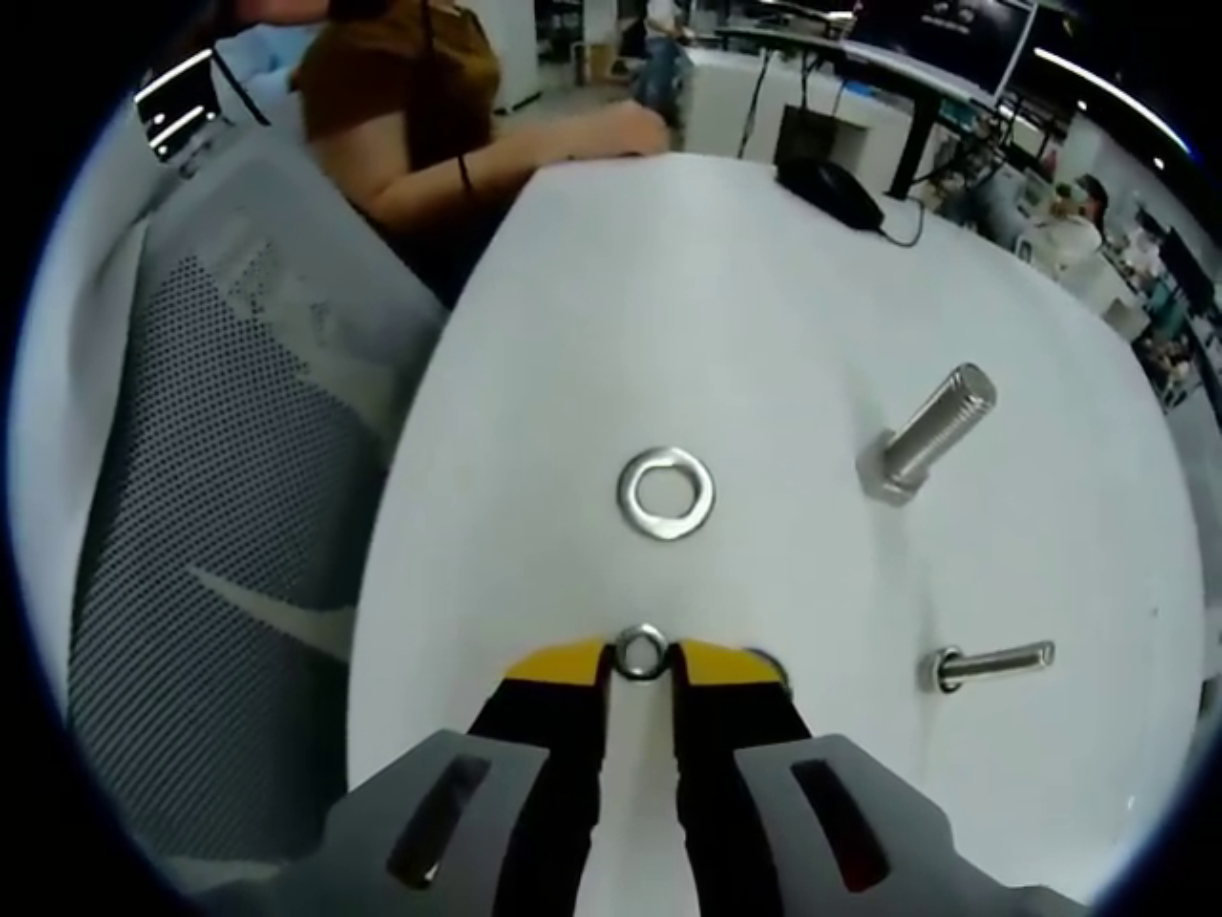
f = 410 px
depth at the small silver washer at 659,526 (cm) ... 14.3
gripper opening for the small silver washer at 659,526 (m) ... 0.035
